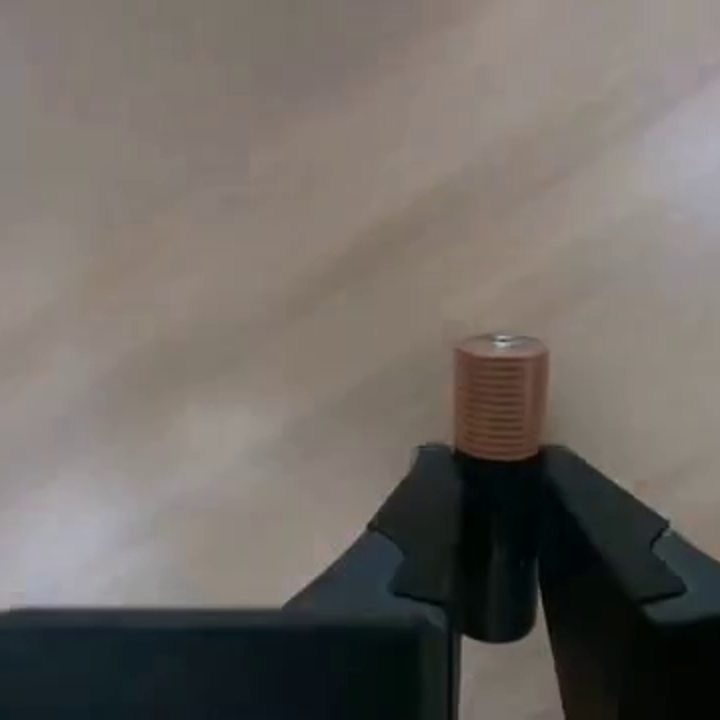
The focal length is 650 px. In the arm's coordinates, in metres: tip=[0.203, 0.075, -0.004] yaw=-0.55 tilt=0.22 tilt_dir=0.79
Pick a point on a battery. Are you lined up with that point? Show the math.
Battery: pixel (501, 393)
Going straight down, the gripper lands at: (506, 479)
Error right in the picture ≈ -0.002 m
Error up in the picture ≈ 0.017 m
Picture right, in the arm's axes = (cos(yaw), sin(yaw)) = (cos(-0.55), sin(-0.55)) = (0.853, -0.523)
Picture up, in the arm's axes = (-sin(yaw), cos(yaw)) = (0.523, 0.853)
Move = error right · picture right + error up · picture up = -0.002 · (0.853, -0.523) + 0.017 · (0.523, 0.853) = (0.007, 0.016) m
Target = tip + move = (0.203, 0.075) + (0.007, 0.016) = (0.210, 0.091) m
Distance to move = √(0.007² + 0.016²) = 0.017 m
Lined up (within 0.02 m)? 0.017 < 0.02, so yes
